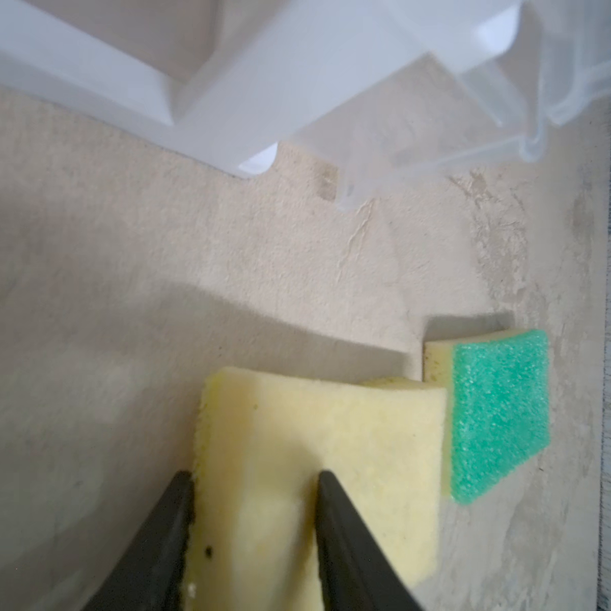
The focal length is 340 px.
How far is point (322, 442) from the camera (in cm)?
9.1
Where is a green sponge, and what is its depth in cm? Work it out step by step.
Position in the image: (493, 370)
Edge pixels: (482, 335), (502, 477)
Size in the image = sqrt((502 - 482)^2 + (477 - 335)^2) = 143 px
Actual size: about 7.1 cm
Depth = focal length * actual size / size in the image = 340 * 7.1 / 143 = 16.9 cm
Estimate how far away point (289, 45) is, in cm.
6.3
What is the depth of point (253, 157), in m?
0.108
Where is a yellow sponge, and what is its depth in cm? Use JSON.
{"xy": [279, 427], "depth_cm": 8.4}
